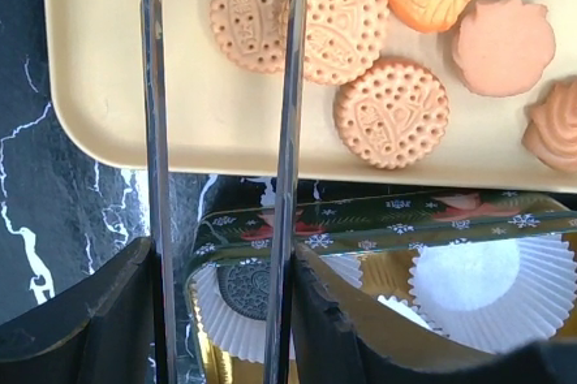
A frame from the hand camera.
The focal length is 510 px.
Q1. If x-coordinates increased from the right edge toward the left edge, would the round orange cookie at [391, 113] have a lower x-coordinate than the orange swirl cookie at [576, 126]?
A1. no

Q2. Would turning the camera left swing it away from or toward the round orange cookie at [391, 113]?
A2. away from

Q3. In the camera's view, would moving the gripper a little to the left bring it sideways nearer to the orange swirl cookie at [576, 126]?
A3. no

